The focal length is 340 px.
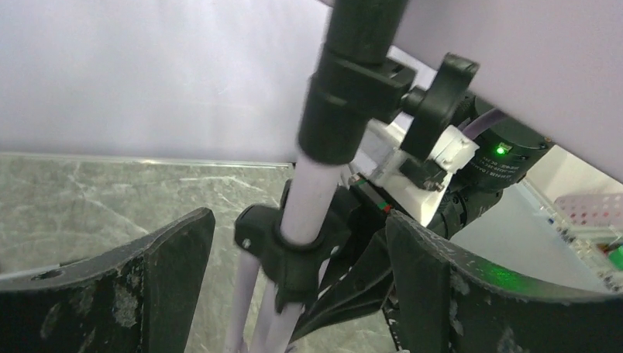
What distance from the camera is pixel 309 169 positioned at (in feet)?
0.414

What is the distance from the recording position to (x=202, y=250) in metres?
0.133

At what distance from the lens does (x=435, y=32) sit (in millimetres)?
124

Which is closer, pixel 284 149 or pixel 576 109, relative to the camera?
pixel 576 109

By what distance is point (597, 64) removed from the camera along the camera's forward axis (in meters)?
0.098

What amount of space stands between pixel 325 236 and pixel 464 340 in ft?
0.327

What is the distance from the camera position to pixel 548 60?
0.344ft

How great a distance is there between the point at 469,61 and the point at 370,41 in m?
0.028

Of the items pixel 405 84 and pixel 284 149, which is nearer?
pixel 405 84

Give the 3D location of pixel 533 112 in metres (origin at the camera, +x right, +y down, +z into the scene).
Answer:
(0.076, -0.022, 0.113)

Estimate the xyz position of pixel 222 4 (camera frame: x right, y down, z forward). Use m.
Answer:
(-0.141, -0.271, 0.523)

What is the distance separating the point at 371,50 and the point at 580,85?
0.067 meters

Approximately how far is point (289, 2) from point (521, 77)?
1.674 ft

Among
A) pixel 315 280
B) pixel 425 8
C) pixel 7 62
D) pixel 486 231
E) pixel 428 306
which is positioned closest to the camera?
pixel 428 306

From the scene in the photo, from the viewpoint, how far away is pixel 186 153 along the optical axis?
27.50 inches

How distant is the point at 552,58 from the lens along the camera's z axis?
0.104 meters

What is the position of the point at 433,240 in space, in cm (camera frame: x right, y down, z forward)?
(3.8, 2.0, 10.4)

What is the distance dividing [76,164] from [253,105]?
0.334m

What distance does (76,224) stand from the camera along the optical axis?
1.658ft

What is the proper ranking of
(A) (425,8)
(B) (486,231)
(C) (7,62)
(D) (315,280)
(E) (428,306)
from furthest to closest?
(B) (486,231) → (C) (7,62) → (D) (315,280) → (A) (425,8) → (E) (428,306)

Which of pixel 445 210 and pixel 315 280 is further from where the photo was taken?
pixel 445 210

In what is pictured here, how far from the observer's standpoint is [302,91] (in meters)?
0.658

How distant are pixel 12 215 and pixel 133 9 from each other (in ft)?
1.168
